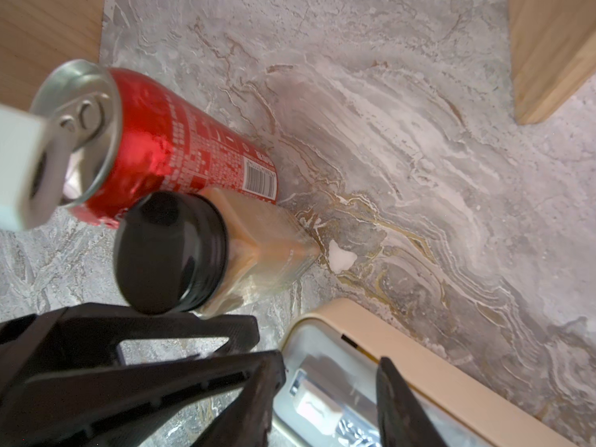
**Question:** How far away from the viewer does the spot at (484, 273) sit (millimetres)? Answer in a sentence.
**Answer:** From the viewpoint of this photo, the spot at (484, 273) is 145 millimetres away.

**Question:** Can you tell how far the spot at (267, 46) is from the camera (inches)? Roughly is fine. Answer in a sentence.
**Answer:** The z-distance from the camera to the spot at (267, 46) is 9 inches.

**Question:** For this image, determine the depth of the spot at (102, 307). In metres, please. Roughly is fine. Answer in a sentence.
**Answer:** Looking through the camera, the spot at (102, 307) is about 0.13 metres away.

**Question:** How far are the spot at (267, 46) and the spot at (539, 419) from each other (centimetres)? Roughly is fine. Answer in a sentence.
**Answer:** As the crow flies, the spot at (267, 46) to the spot at (539, 419) is 29 centimetres.

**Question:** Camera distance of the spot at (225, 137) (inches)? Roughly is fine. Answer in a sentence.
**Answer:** The spot at (225, 137) lies at roughly 6 inches from the camera.

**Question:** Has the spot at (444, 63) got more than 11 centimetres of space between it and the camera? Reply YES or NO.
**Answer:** YES

